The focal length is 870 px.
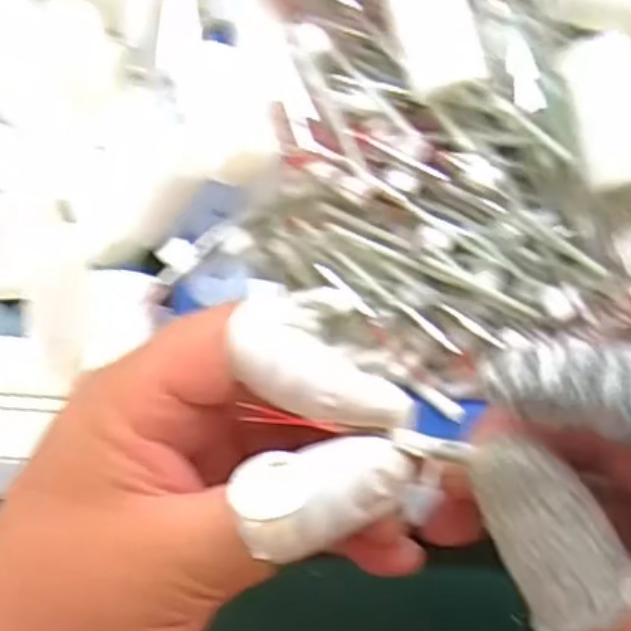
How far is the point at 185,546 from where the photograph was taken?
0.649ft

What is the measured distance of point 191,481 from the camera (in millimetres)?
215

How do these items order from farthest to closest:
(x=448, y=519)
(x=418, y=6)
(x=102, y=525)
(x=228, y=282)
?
1. (x=228, y=282)
2. (x=418, y=6)
3. (x=448, y=519)
4. (x=102, y=525)

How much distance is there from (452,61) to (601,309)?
8.9 cm

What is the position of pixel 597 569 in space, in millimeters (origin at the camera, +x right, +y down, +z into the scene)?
(64, 58, 199)

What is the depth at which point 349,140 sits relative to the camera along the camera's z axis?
0.27 m

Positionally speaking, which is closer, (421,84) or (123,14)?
(421,84)

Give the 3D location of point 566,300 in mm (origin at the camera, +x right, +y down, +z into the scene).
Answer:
(77, -4, 272)

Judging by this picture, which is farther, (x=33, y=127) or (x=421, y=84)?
(x=33, y=127)

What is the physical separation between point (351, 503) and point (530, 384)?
0.05 m

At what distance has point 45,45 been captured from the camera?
28.6 cm

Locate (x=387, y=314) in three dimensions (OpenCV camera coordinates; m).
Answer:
(0.023, 0.000, 0.283)

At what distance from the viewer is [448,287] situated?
0.29m

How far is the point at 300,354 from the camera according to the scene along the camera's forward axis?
0.21m

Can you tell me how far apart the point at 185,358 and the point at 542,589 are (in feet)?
0.33

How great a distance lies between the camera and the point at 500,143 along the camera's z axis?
27.5 cm

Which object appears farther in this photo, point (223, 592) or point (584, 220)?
point (584, 220)

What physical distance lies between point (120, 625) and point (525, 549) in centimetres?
9.5

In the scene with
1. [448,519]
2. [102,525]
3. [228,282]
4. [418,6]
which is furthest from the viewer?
[228,282]

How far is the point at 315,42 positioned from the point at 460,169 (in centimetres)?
5.9

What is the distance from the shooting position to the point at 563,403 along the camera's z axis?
0.20 metres

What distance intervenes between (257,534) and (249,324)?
0.05 meters

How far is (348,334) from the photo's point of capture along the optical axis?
11.45 inches
